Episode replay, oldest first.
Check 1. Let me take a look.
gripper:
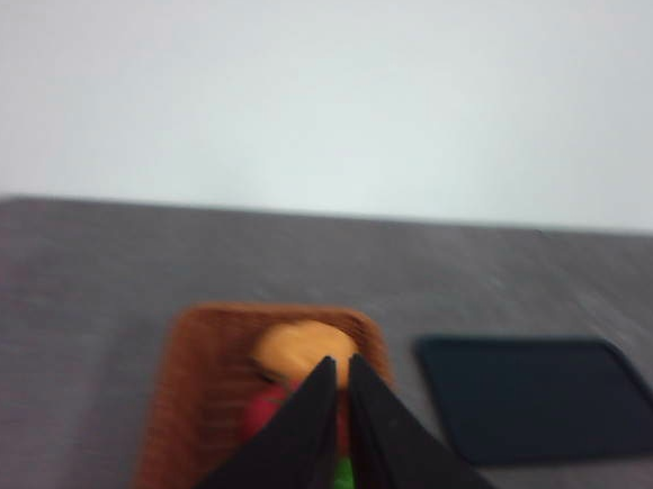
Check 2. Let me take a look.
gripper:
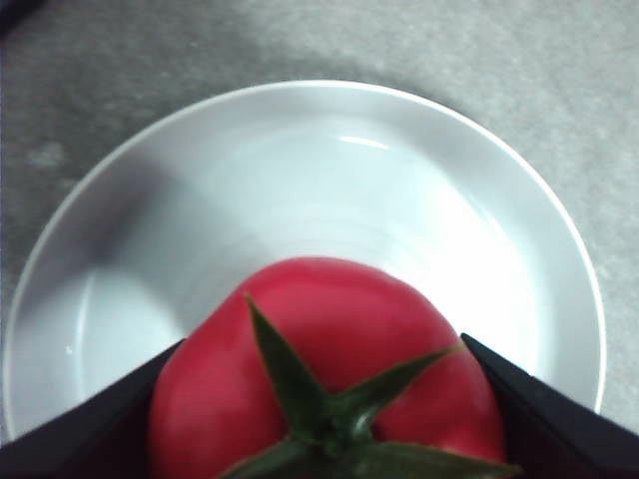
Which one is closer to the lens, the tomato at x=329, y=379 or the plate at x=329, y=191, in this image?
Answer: the tomato
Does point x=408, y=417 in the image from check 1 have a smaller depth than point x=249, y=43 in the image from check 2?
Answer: yes
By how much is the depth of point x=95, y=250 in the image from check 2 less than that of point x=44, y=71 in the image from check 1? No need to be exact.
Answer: 49 centimetres
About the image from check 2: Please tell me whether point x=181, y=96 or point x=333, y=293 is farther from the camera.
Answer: point x=181, y=96
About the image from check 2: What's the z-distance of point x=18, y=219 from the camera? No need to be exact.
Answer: about 15 centimetres
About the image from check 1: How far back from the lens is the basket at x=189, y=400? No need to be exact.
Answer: about 44 centimetres
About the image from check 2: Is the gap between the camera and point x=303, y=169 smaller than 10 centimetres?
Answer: no
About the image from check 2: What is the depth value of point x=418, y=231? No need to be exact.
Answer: about 15 centimetres
